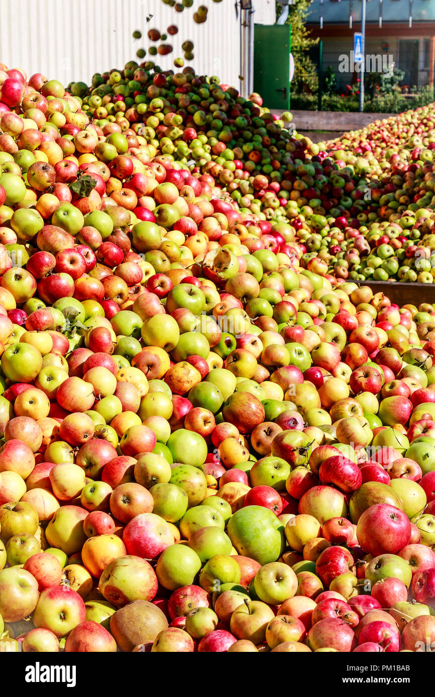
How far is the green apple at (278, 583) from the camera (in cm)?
220.9
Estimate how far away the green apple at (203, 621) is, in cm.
200.8
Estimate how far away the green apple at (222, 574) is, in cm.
223.4
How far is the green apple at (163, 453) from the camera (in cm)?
284.4
